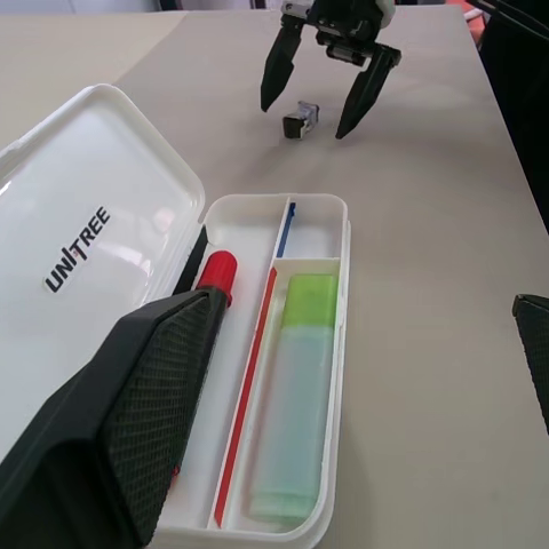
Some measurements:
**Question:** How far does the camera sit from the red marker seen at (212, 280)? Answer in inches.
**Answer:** 9.6

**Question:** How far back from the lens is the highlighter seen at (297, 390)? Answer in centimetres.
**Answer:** 20.1

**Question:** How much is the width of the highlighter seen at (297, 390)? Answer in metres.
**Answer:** 0.026

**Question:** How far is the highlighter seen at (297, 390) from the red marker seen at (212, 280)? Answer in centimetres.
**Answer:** 8.2

